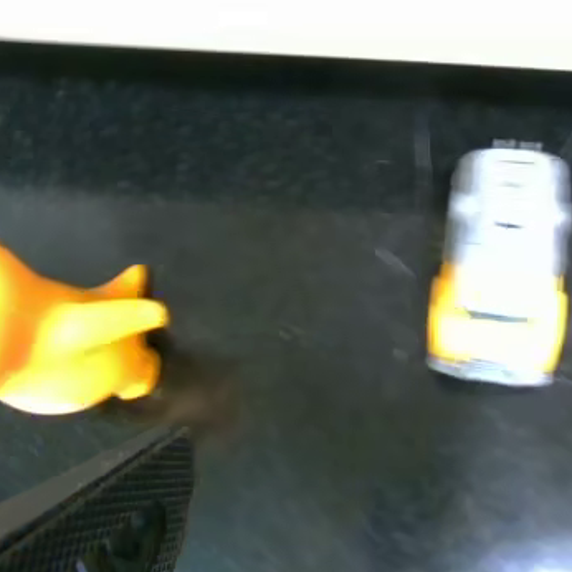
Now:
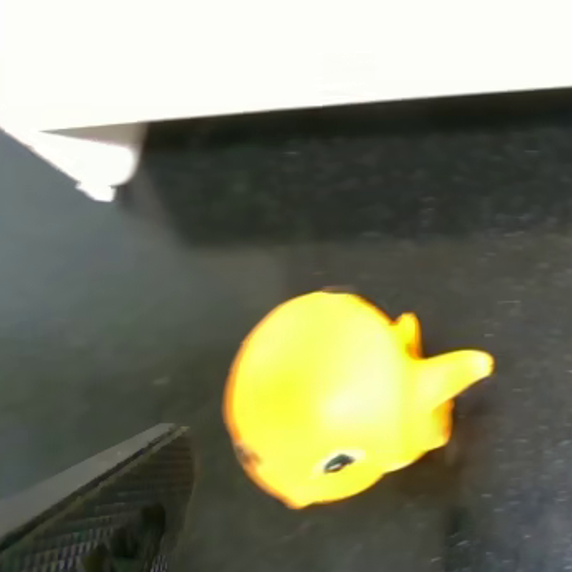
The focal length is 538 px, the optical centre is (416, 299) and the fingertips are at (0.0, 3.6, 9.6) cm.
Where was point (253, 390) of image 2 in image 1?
out of view
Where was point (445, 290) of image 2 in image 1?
[182, 246]
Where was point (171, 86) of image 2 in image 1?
out of view
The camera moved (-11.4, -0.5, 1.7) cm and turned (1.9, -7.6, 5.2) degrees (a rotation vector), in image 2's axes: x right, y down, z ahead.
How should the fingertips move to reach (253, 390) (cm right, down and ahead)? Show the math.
In image 1: out of view, so can't triangulate
Estimated depth ≈ 18.3 cm
Right of the camera = (x − centre x) × depth / focal length = (253 − 416) × 18.3 / 538 = -5.5 cm
Down from the camera = (y − centre y) × depth / focal length = (390 − 299) × 18.3 / 538 = 3.1 cm
Offset = (right, down, depth) − fingertips = (-5.5, 3.1, 18.3) − (0.0, 3.6, 9.6) = (-5.5, -0.5, 8.7) cm
Between the fingers? no
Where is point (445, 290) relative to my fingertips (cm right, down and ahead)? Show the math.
In image 1: (182, 246)
Lens distortion: small
Without the rotation = (182, 246) rotated by (-1.9, 7.6, -5.2) degrees = (260, 283)
Disparity in x = 260 − 445 = -185 px
Pixels from centre = 260 − 416 = -156 px
Depth = (focal length × move right − pixels from centre × move ahead) / disparity = (538 × (-11.4) − (-156) × 1.7) / (-185) = (-6133.2 − (-265.2)) / (-185) = -5868 / (-185) = 31.7 cm
Right of the camera = (x − centre x) × depth / focal length = (445 − 416) × 31.7 / 538 = 1.7 cm
Down from the camera = (y − centre y) × depth / focal length = (290 − 299) × 31.7 / 538 = -0.5 cm
Offset = (right, down, depth) − fingertips = (1.7, -0.5, 31.7) − (0.0, 3.6, 9.6) = (1.7, -4.1, 22.1) cm
Between the fingers? no
